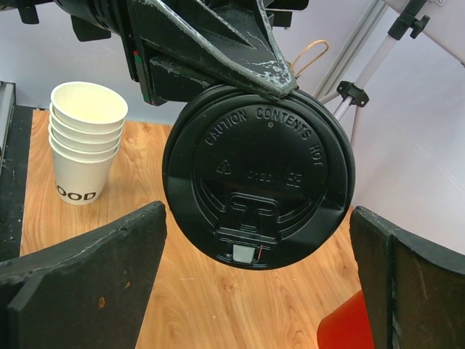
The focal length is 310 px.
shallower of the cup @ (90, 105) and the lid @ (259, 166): the lid
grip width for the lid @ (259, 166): 3 in
